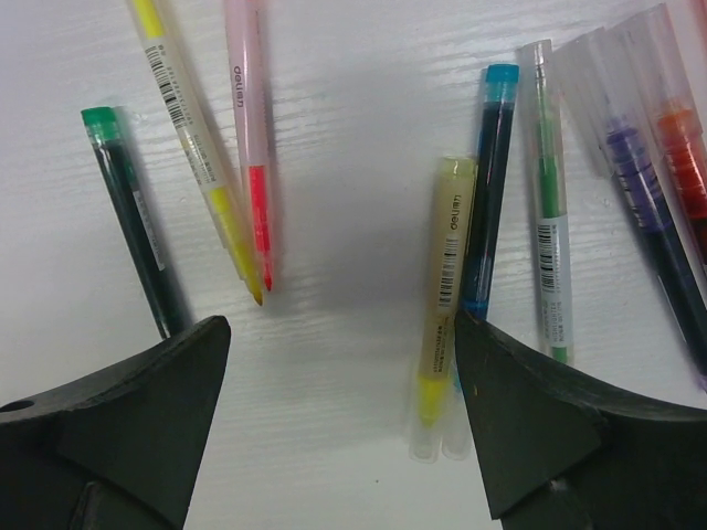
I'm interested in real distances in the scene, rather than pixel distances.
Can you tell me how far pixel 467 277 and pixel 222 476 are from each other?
142mm

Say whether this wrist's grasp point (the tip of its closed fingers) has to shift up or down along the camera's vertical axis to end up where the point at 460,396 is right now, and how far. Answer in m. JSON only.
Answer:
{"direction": "down", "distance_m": 0.032}

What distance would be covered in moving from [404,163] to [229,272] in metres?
0.07

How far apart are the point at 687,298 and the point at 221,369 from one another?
0.16 metres

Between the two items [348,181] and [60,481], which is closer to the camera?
[60,481]

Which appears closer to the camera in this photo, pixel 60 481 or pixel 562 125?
pixel 60 481

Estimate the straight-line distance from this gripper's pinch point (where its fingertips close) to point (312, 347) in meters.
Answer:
0.03

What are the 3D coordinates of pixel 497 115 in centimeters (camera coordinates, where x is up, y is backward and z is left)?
(4.7, -13.2, -4.3)

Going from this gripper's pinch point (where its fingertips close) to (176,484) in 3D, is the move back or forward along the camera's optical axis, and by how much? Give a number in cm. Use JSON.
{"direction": "back", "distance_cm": 4.4}

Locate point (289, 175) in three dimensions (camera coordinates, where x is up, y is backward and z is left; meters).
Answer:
(0.032, -0.148, 0.022)

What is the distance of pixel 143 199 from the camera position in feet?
0.50

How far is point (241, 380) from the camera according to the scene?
0.18 metres

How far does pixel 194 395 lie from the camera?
118 millimetres

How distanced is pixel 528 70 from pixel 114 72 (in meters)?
0.13

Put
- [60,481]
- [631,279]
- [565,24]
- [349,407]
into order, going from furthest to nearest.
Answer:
[349,407]
[631,279]
[565,24]
[60,481]

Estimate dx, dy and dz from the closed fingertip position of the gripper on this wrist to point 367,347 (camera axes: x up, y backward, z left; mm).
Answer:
(-11, -19, -10)

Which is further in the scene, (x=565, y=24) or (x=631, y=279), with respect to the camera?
(x=631, y=279)

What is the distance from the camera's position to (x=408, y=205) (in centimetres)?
14.9

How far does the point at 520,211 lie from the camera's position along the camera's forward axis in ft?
0.48

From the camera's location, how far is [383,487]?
19.2cm

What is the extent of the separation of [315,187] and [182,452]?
8.9cm

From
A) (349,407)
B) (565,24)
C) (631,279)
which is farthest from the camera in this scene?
(349,407)

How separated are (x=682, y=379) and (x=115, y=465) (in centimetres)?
18.9

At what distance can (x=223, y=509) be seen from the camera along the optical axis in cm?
20.4

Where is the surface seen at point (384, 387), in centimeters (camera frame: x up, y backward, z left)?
(-4.7, -17.4, -1.2)

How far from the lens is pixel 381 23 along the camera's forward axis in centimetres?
13.0

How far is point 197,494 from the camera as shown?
0.20 meters
